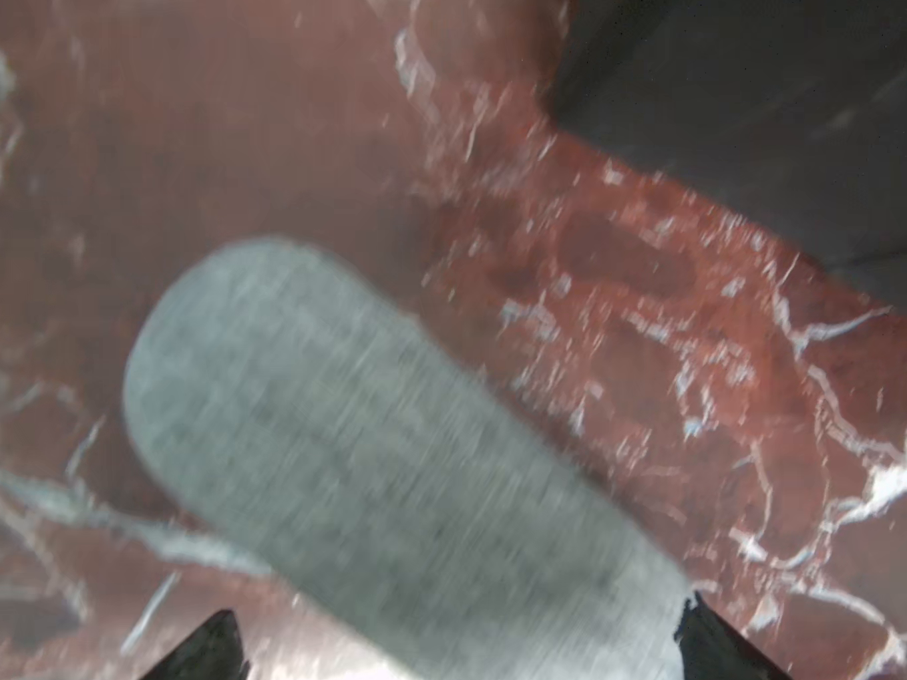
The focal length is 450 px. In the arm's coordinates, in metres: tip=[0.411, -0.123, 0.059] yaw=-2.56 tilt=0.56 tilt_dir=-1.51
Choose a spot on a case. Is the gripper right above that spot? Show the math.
Case: at (391, 486)
Going straight down, the gripper lands at: (421, 555)
Error right in the picture ≈ -0.009 m
Error up in the picture ≈ 0.019 m
Picture right, in the arm's axes = (cos(yaw), sin(yaw)) = (cos(-2.56), sin(-2.56)) = (-0.836, -0.549)
Picture up, in the arm's axes = (-sin(yaw), cos(yaw)) = (0.549, -0.836)
Move = error right × picture right + error up × picture up = -0.009 × (-0.836, -0.549) + 0.019 × (0.549, -0.836) = (0.018, -0.011) m
Goal = tip + move = (0.411, -0.123) + (0.018, -0.011) = (0.429, -0.134) m
Distance to move = √(0.018² + (-0.011)²) = 0.021 m
Lined up (within 0.02 m)? 0.021 ≥ 0.02, so no
